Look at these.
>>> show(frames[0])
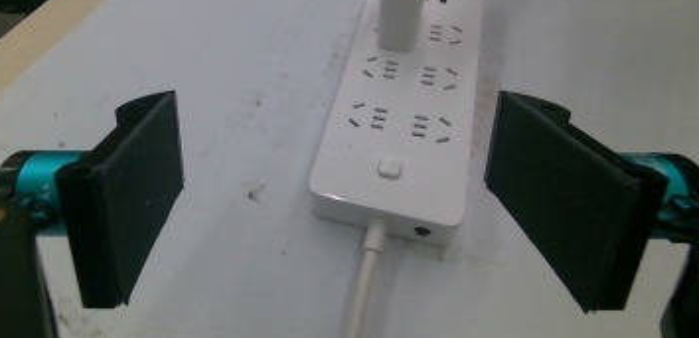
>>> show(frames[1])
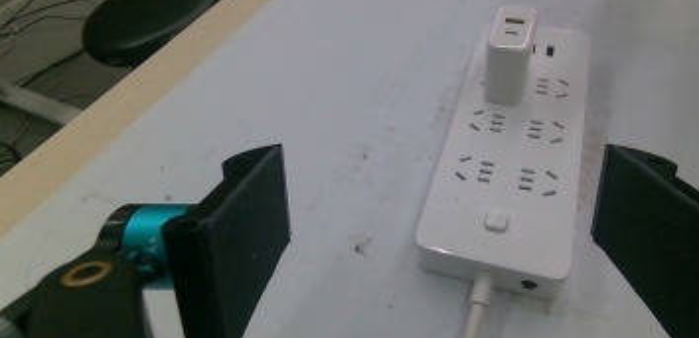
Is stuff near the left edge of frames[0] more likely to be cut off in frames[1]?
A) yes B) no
B
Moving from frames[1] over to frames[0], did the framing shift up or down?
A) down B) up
A
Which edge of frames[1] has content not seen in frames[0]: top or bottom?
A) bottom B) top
B
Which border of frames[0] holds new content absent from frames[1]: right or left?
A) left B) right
B
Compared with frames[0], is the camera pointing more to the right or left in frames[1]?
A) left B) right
A
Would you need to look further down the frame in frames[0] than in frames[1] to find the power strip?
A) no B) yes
A
